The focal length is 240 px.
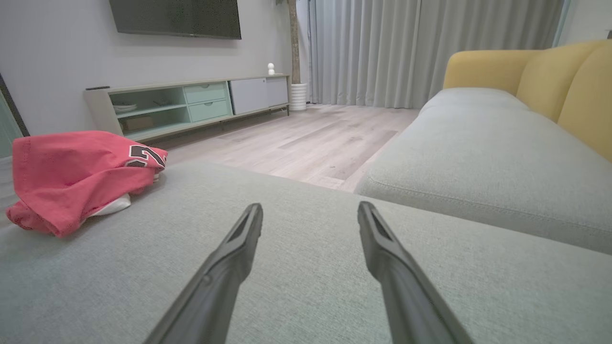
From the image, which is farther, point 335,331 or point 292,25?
point 292,25

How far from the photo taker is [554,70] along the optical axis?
3.993ft

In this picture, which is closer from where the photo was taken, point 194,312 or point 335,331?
point 194,312

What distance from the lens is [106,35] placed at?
1631mm

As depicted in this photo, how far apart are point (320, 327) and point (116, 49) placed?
2400 mm

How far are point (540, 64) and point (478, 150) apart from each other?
1672 mm

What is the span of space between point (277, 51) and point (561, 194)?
3.438 metres

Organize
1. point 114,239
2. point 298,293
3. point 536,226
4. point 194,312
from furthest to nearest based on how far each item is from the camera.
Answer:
point 536,226 → point 114,239 → point 298,293 → point 194,312

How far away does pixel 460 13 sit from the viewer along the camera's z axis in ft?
8.739

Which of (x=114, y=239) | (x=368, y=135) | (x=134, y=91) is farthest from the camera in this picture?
(x=368, y=135)

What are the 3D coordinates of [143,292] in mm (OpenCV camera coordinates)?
(-150, 93, 213)

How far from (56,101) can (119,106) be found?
35.4 cm

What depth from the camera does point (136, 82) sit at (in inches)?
73.63

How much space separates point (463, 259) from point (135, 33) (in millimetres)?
2478

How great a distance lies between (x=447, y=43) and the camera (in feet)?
9.309

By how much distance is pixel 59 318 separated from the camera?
0.632 ft

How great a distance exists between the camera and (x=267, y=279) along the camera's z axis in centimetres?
21.6

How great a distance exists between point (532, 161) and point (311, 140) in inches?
64.62

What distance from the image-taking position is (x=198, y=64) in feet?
7.504

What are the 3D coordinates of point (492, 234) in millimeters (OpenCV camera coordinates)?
(224, 52, 278)

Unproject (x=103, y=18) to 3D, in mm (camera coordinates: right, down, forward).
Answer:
(-1447, -1233, 1588)

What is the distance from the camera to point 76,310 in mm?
200

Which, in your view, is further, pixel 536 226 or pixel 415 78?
pixel 415 78
